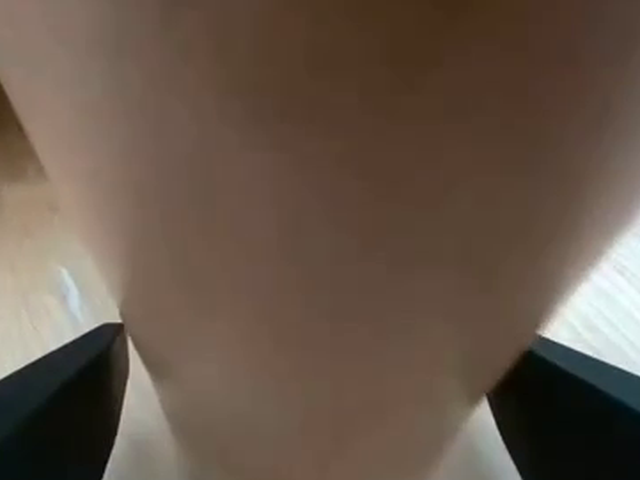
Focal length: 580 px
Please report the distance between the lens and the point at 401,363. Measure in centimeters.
around 7 cm

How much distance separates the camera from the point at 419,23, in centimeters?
around 4 cm

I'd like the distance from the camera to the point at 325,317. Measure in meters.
around 0.06 m

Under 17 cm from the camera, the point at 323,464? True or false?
true

